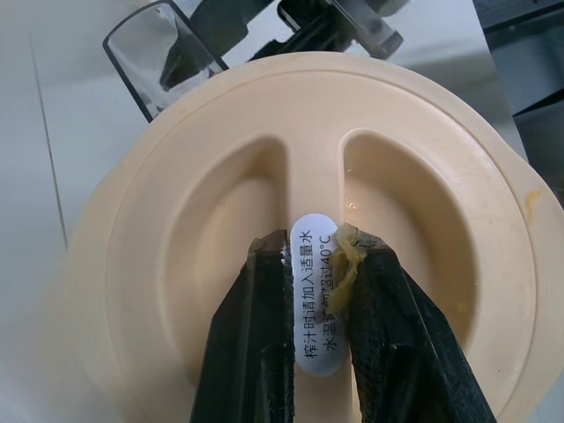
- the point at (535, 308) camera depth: 0.094 meters
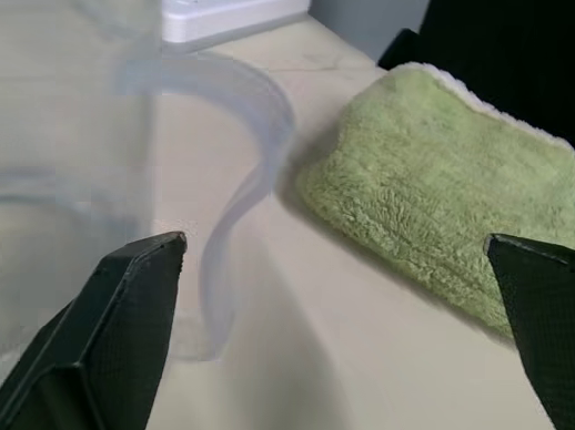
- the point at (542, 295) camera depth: 0.082 meters
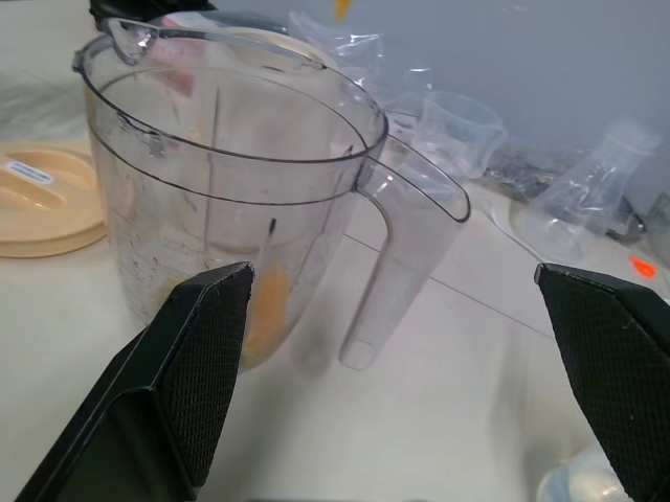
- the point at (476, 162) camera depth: 0.511 meters
